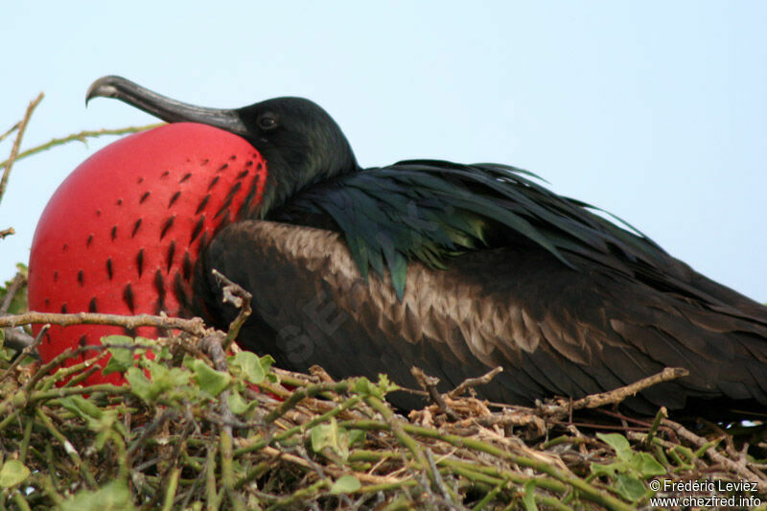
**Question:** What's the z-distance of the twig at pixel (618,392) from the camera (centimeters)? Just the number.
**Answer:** 100.2

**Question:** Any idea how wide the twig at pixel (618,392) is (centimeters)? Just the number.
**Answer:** 1.0

